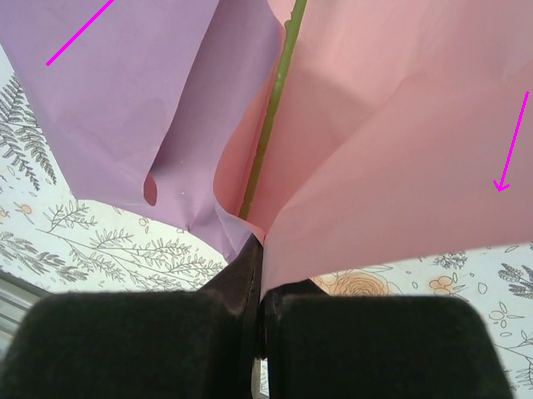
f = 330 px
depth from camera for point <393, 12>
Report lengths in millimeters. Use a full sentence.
The scene depth at point <393, 12> is 147mm.

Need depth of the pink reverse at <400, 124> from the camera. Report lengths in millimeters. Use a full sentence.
From where the picture was taken, the pink reverse at <400, 124> is about 166mm away.

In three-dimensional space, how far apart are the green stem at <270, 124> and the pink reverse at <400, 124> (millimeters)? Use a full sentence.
A straight line from the green stem at <270, 124> to the pink reverse at <400, 124> would be 68mm long.

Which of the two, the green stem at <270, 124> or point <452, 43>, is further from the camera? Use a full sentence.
Comparing point <452, 43> and the green stem at <270, 124>, the more distant object is the green stem at <270, 124>.

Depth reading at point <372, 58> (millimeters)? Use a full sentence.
Point <372, 58> appears at a camera distance of 158mm.

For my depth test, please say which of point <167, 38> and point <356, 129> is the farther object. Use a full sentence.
As for point <167, 38> and point <356, 129>, the farther away is point <356, 129>.

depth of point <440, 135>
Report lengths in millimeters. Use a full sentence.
Point <440, 135> sits 160mm from the camera.

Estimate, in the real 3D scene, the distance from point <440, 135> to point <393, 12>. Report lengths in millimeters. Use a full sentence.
Going straight from point <440, 135> to point <393, 12> covers 62mm.

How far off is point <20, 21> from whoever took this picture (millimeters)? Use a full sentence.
Seen from the camera, point <20, 21> lies at a depth of 156mm.

